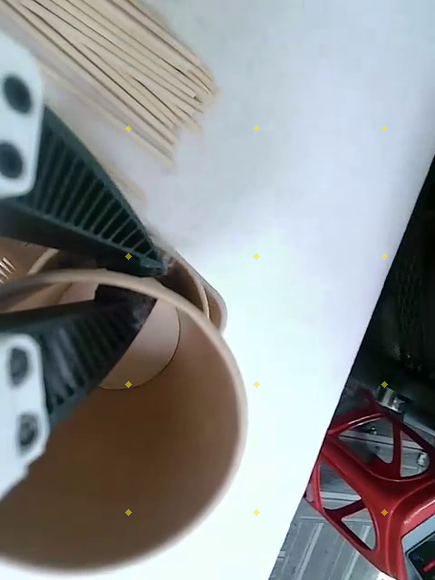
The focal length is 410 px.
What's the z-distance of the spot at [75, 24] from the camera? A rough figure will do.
28 cm
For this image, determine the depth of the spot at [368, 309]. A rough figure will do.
40 cm
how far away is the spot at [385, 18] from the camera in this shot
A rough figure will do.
36 cm
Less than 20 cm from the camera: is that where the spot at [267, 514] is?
Nope
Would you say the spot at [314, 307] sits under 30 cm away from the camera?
Nope
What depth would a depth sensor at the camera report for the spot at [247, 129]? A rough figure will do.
34 cm
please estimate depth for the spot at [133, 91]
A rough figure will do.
30 cm
